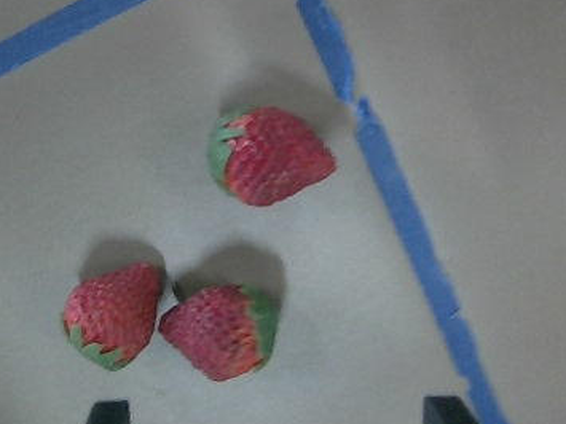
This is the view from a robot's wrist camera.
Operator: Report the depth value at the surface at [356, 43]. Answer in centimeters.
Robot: about 23.6 cm
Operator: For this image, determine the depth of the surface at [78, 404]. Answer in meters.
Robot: about 0.284 m
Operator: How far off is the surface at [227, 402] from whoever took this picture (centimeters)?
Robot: about 28.2 cm
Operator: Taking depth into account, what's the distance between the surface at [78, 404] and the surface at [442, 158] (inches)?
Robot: about 6.4 in
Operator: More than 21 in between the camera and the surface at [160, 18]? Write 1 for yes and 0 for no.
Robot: 0
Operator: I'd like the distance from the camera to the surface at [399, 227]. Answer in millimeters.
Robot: about 256 mm
